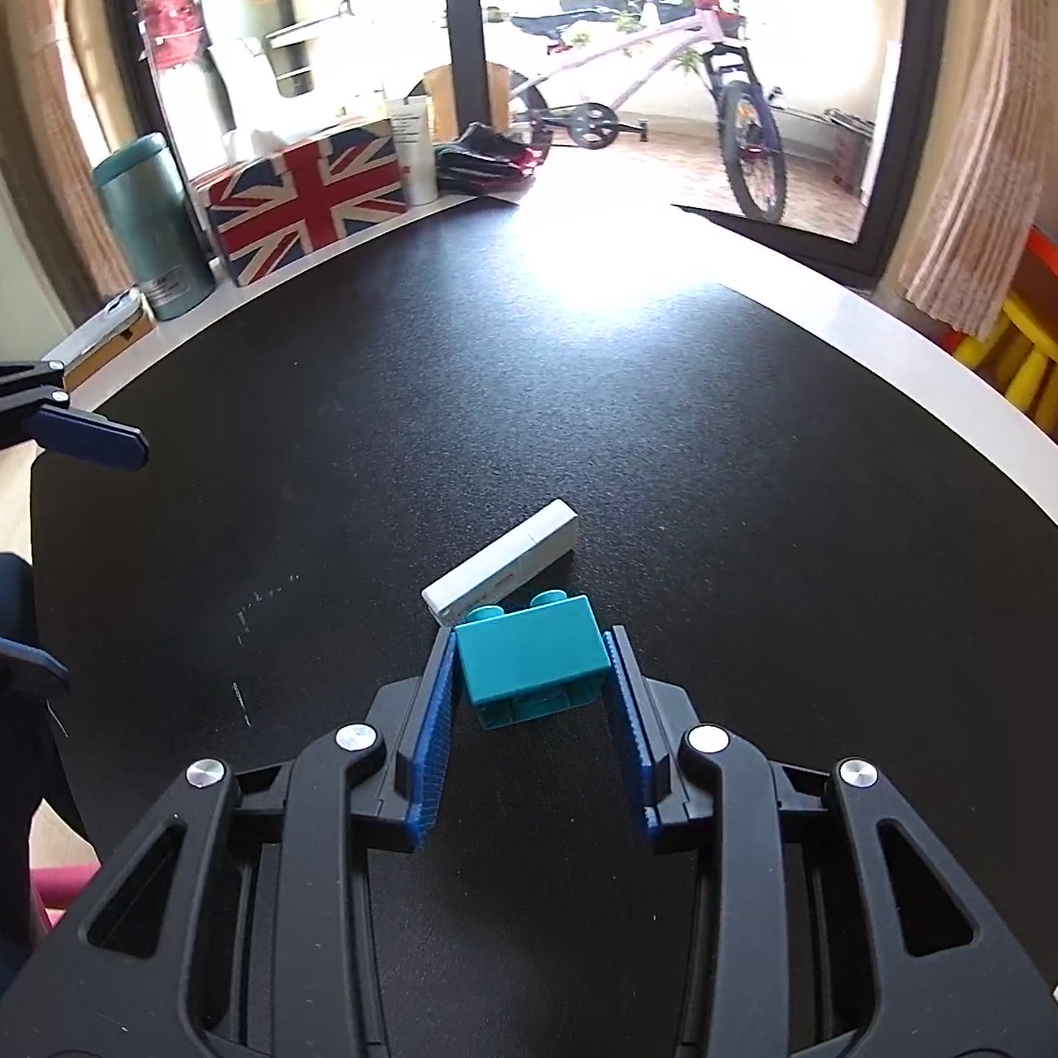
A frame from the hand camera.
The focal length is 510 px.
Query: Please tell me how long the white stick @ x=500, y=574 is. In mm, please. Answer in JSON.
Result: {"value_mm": 57}
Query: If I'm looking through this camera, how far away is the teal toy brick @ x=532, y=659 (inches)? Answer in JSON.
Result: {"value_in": 4.2}
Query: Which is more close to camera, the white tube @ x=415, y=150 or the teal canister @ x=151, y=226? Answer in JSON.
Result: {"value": "teal canister"}
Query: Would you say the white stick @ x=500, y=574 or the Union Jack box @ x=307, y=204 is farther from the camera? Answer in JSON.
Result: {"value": "Union Jack box"}
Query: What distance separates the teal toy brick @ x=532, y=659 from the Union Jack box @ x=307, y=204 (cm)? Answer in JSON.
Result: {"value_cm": 39.7}
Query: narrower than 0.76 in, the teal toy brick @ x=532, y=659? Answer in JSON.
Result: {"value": false}
